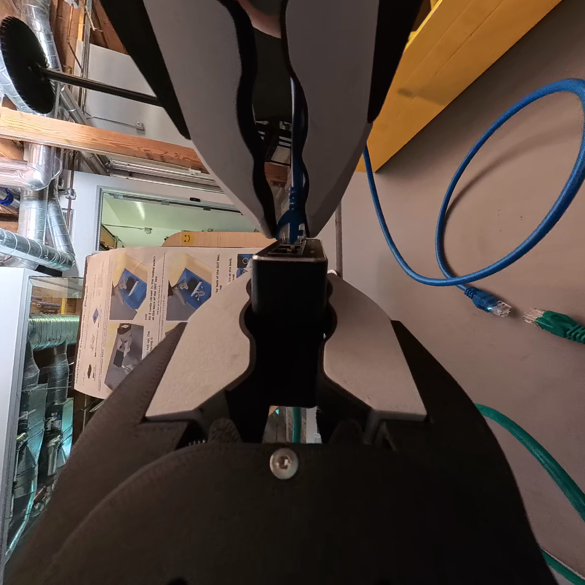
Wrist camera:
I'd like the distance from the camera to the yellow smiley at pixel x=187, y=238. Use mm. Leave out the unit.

467

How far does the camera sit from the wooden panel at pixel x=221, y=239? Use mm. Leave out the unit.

468

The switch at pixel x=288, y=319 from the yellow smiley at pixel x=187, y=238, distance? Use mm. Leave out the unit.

440

